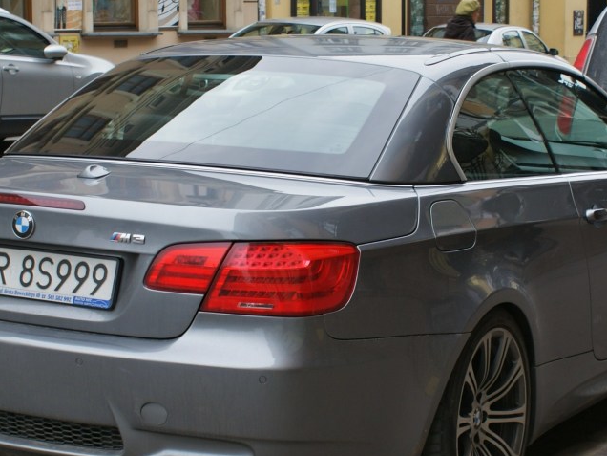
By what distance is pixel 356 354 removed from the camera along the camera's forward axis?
3.97 meters

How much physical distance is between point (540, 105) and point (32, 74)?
12.0 meters

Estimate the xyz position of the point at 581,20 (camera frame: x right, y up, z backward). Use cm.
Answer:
(709, 527, -3794)

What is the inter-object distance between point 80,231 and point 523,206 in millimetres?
1553

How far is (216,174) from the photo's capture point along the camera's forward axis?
438cm

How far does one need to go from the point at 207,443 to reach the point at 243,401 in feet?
0.57

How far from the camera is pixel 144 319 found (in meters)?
3.93

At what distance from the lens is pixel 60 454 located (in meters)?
4.05

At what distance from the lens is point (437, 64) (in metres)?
4.94

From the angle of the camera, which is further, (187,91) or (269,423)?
(187,91)

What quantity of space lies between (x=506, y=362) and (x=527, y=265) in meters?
0.33

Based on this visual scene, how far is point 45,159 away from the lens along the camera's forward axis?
190 inches

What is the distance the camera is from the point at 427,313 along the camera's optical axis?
166 inches

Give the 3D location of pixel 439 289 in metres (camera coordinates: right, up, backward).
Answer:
(0.39, -0.18, -4.28)

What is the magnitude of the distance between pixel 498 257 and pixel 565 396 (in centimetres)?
80

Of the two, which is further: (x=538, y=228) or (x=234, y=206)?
(x=538, y=228)

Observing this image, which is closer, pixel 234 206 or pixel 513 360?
pixel 234 206

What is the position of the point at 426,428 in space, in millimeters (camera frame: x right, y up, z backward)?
(353, -576, -4230)

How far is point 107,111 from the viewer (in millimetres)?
5071

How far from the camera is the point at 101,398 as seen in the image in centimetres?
395

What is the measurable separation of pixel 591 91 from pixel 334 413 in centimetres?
252
